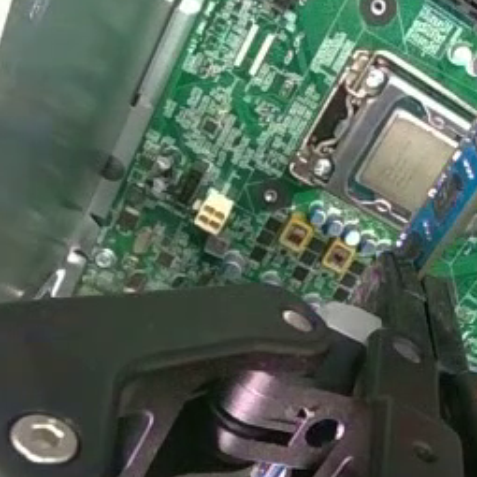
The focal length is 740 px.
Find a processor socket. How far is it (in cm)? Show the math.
Location: (399, 152)
Edge pixels: (346, 200), (420, 72)
Size in pixels = √((420 − 346)² + (200 − 72)²) = 148 px
Real size ≈ 5.0 cm
Distance = focal length × real size ÷ size in pixels = 740 × 5.0 ÷ 148 = 25.0 cm
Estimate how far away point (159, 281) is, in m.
0.29
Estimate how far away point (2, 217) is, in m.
0.17
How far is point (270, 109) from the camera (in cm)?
25.8
